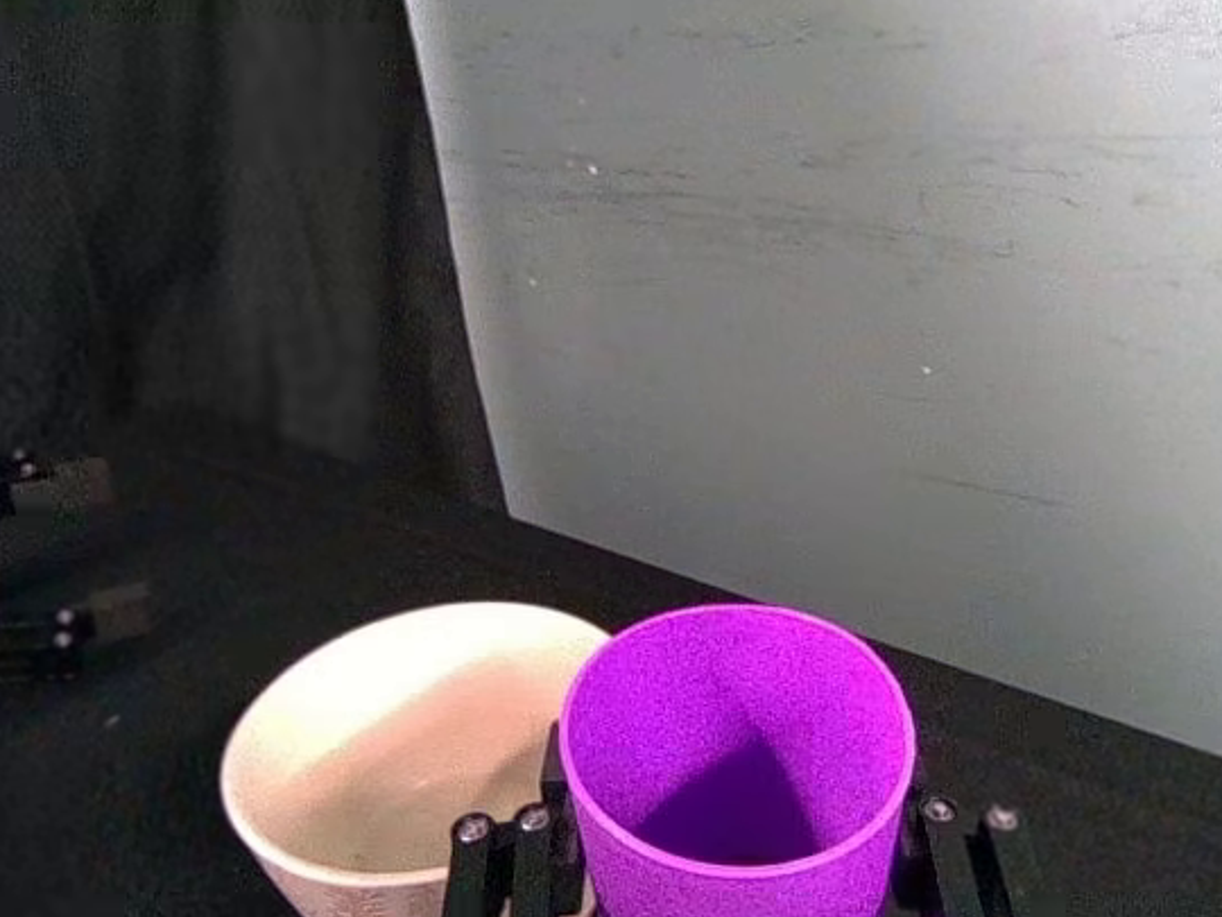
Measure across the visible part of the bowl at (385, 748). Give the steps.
True size ≈ 12.3 cm
Edges: (294, 906), (489, 604)
Size in the image = √((489 − 294)² + (906 − 604)²) = 359 px
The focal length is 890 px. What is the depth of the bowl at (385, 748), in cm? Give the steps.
Distance = focal length × true size / size in the image = 890 × 12.3 / 359 = 30.5 cm
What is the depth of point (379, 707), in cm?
33.5
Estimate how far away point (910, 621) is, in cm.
78.6
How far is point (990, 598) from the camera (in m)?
0.736
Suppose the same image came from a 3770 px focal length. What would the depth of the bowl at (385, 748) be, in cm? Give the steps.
Distance = focal length × true size / size in the image = 3770 × 12.3 / 359 = 129.2 cm
